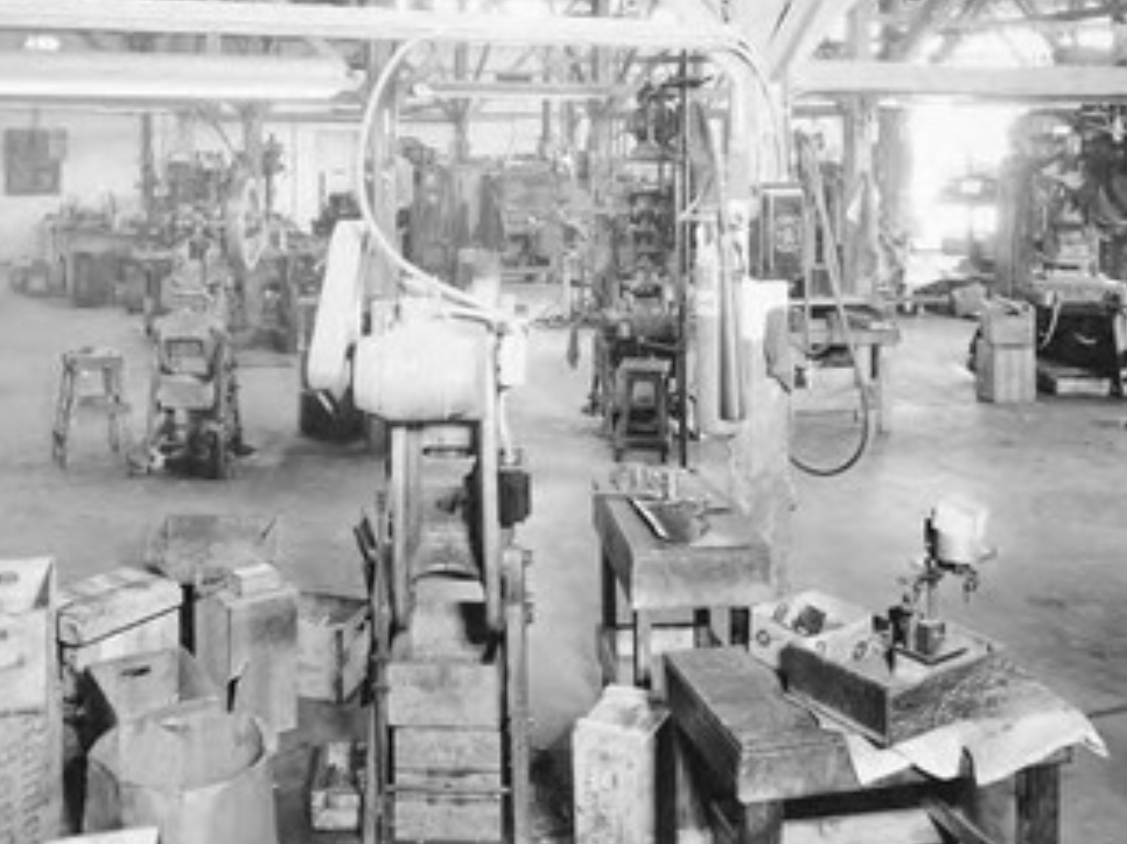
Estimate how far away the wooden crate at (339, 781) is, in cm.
425.4
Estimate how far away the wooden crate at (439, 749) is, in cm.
407.8
